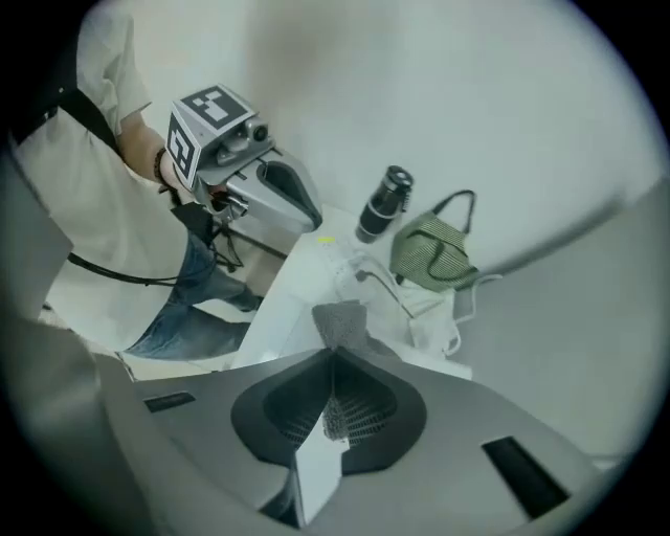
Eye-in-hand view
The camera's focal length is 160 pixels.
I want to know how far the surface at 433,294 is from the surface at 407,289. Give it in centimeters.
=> 12.0 cm
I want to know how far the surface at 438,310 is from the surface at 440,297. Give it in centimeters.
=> 6.0 cm
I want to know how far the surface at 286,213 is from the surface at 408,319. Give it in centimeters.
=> 49.8 cm
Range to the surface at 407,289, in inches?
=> 20.8 in
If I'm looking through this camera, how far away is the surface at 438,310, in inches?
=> 19.7 in
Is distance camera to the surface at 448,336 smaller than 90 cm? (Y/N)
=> Y
